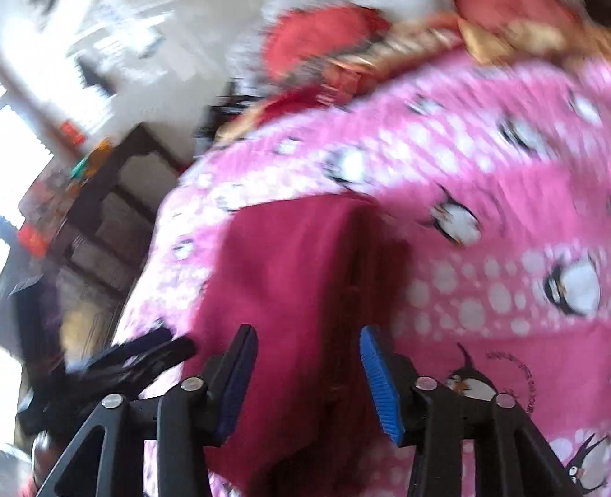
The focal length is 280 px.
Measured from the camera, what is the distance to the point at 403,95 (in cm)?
27.7

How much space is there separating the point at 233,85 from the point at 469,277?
875mm

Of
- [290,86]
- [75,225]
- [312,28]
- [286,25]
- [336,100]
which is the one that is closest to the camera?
[336,100]

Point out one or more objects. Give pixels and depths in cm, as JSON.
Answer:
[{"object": "dark wooden cabinet", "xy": [96, 209], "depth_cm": 119.9}, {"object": "blanket", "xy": [534, 273], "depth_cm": 14.5}]

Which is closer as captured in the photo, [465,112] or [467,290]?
[467,290]

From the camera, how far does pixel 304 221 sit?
0.214 m

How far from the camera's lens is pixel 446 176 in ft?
0.694

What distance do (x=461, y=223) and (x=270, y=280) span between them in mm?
157

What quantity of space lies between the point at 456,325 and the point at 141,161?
86.16 inches

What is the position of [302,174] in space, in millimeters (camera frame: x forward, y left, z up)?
(312, 3, 85)

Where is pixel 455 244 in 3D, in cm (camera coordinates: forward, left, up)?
(19.3, -11.6, 0.4)

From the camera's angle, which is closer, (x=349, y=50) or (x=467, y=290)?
(x=467, y=290)

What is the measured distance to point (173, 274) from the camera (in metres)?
0.389

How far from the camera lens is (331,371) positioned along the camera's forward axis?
0.460 feet

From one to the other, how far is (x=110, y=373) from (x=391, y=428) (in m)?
0.179

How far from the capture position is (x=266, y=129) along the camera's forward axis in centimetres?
40.6

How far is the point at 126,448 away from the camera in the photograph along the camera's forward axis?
4.8cm

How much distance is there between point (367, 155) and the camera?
0.266m
